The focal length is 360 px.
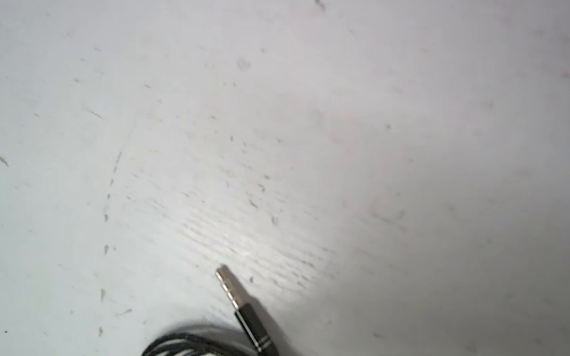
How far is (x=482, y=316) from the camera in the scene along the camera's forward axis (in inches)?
3.54

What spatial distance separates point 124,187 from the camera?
0.424 feet

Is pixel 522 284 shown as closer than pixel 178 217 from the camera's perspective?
Yes

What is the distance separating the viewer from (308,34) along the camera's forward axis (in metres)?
0.103

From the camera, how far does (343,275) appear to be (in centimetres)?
10.2

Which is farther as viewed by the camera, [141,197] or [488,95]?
[141,197]

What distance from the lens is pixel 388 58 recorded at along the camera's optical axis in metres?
0.096

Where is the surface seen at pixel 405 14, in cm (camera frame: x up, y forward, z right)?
(3.6, 9.4, 2.9)

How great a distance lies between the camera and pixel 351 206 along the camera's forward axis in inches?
3.95

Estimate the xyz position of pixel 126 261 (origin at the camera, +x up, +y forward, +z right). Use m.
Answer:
(-0.030, 0.131, -0.061)

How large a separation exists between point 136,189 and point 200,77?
1.75 inches

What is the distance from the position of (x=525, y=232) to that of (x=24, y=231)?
186 millimetres

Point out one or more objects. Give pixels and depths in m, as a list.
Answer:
- jack plug [246,306]: 0.111 m

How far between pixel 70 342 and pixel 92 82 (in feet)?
0.343

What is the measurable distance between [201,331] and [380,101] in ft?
0.295

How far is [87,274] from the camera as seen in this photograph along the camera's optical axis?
5.49 inches

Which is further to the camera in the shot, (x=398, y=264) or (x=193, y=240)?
(x=193, y=240)

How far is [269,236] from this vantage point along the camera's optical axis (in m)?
0.109
